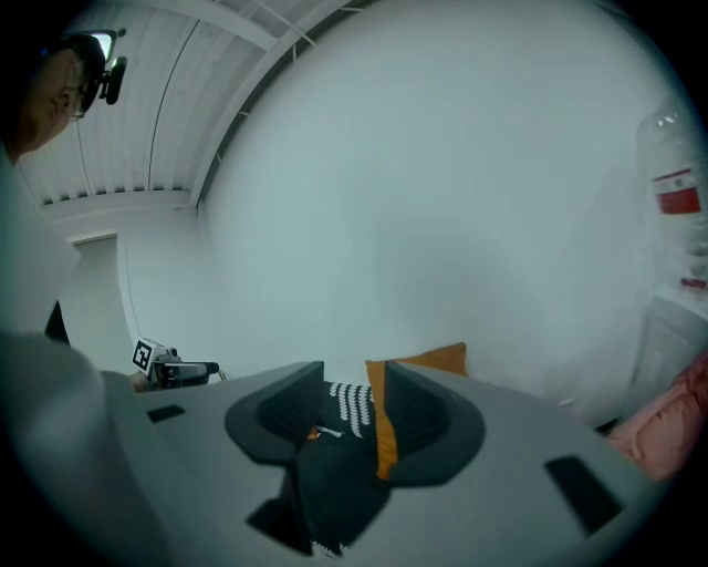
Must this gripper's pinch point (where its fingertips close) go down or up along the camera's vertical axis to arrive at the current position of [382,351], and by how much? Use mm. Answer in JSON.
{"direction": "down", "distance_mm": 237}

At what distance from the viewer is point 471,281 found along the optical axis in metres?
0.452

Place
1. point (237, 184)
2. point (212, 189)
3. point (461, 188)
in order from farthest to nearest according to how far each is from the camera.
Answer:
1. point (212, 189)
2. point (237, 184)
3. point (461, 188)

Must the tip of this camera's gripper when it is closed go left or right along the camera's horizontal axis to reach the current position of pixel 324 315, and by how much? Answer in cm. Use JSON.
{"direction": "left", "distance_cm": 13.7}

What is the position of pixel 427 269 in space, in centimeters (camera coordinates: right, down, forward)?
(23.6, -3.8, 51.7)

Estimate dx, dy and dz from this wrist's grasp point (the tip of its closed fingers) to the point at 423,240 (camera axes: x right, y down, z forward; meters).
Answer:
(0.226, -0.183, 0.401)

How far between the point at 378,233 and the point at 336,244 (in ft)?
0.620

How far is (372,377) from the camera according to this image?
23.60 inches

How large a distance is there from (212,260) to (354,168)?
183.4 centimetres

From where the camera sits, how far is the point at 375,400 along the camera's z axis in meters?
0.561

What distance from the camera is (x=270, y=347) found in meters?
1.109

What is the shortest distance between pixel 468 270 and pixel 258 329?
136.3 cm

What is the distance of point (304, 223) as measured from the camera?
749 mm

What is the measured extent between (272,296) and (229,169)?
1220 mm

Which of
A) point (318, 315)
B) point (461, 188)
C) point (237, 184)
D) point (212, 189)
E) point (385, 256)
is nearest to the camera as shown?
point (461, 188)

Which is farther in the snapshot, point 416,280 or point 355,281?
point 355,281

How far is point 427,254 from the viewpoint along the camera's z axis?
50.9 centimetres

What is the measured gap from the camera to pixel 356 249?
637 mm

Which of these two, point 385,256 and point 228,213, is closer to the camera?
point 385,256

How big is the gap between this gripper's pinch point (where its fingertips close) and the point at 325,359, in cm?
82.4

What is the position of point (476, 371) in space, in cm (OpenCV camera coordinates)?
(43.3, 32.2, 47.7)

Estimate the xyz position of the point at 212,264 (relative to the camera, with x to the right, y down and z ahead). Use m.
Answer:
(-1.560, -0.190, 1.510)

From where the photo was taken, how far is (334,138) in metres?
0.587

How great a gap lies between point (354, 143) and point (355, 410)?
1175 millimetres

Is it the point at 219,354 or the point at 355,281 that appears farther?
the point at 219,354

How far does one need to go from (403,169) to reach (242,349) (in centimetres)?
187.3

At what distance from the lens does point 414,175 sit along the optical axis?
18.74 inches
